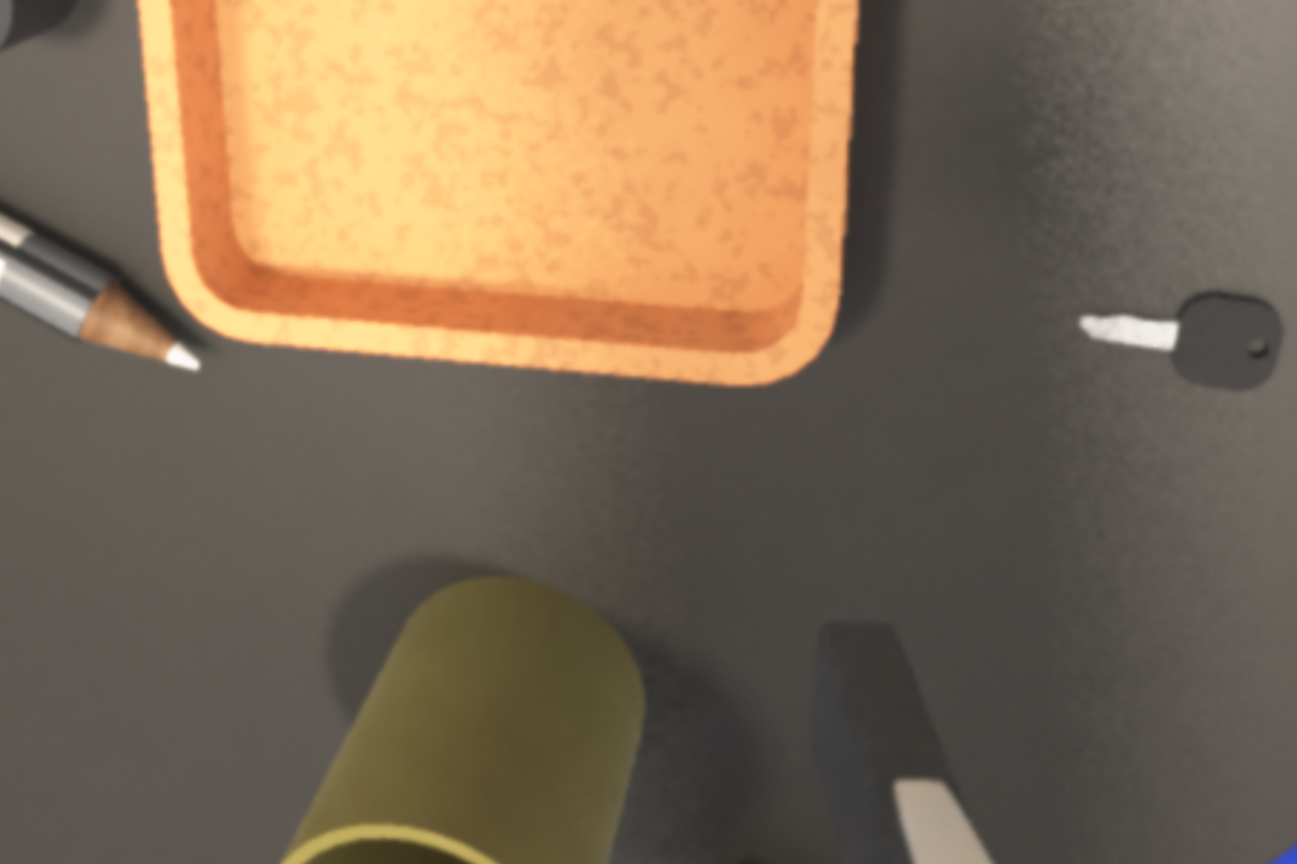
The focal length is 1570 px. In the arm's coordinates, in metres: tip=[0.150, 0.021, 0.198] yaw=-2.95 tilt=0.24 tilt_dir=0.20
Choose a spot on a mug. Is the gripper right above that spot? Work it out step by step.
Mug: at (477, 759)
Spot straight below the gripper: (702, 52)
Error right in the picture ≈ -0.032 m
Error up in the picture ≈ -0.137 m
Picture right, in the arm's axes = (cos(yaw), sin(yaw)) = (cos(-2.95), sin(-2.95)) = (-0.982, -0.190)
Picture up, in the arm's axes = (-sin(yaw), cos(yaw)) = (0.190, -0.982)
Move = error right × picture right + error up × picture up = -0.032 × (-0.982, -0.190) + (-0.137) × (0.190, -0.982) = (0.005, 0.141) m
New position = tip + move = (0.150, 0.021) + (0.005, 0.141) = (0.155, 0.162) m
Length of the move = √(0.005² + 0.141²) = 0.141 m
Lined up (within 0.02 m)? 0.141 ≥ 0.02, so no
